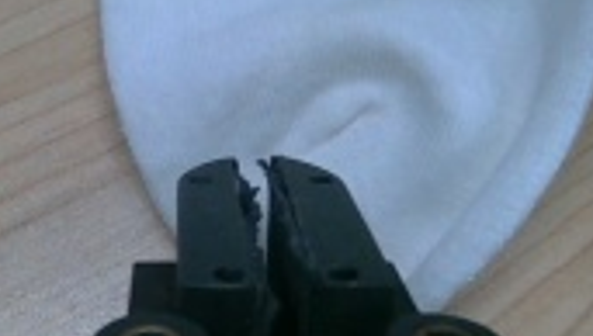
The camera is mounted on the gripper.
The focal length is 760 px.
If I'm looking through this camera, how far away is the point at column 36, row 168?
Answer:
12 centimetres or so.
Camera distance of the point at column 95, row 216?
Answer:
I'd say 11 centimetres.
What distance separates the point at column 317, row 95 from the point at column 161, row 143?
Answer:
It's about 3 centimetres.
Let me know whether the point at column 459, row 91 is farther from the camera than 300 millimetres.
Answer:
No
